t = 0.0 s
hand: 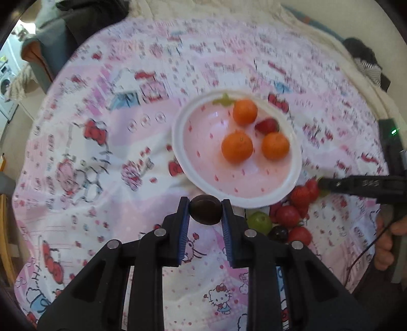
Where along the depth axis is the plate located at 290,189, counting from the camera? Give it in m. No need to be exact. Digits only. 0.19
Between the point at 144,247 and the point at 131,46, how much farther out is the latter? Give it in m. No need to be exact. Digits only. 0.24
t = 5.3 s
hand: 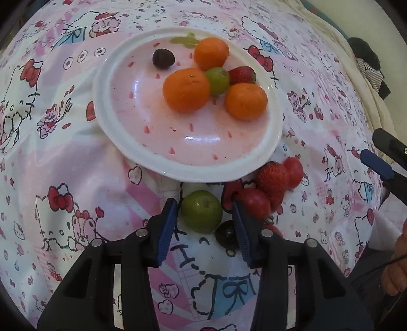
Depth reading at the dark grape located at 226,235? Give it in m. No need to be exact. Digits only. 0.11
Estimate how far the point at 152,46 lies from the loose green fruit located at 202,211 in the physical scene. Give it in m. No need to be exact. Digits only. 0.19
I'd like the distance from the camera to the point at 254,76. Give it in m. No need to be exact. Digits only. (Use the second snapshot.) 0.16
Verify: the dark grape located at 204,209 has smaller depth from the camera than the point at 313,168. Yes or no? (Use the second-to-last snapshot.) yes
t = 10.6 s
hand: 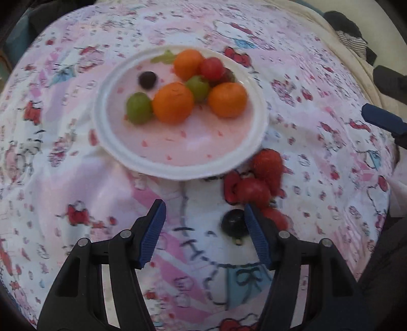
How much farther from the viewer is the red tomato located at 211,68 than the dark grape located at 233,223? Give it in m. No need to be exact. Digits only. 0.03
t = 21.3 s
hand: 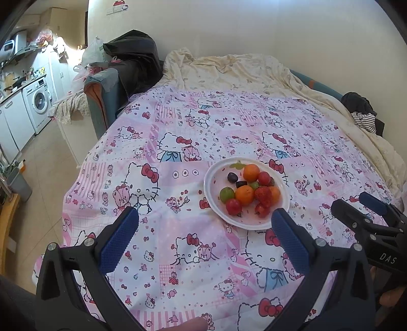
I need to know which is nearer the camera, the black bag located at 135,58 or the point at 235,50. black bag located at 135,58
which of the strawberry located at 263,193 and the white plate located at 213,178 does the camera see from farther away white plate
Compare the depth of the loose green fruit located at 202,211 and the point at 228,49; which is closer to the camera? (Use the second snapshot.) loose green fruit located at 202,211
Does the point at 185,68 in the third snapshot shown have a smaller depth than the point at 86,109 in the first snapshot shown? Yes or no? yes
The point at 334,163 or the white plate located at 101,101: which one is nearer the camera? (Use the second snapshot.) white plate located at 101,101
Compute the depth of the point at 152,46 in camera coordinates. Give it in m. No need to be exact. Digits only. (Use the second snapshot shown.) 0.14
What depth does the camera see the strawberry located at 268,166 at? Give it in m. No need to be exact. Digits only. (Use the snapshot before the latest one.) 0.14
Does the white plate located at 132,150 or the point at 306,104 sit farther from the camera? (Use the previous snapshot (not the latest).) point at 306,104
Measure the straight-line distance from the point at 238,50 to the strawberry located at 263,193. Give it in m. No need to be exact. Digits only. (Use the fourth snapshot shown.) 1.62
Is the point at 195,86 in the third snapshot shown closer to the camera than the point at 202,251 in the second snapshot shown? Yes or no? no
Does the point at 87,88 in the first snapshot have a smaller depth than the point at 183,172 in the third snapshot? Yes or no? no
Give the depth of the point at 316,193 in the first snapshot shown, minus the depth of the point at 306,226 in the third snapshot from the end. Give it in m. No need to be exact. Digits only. 0.05
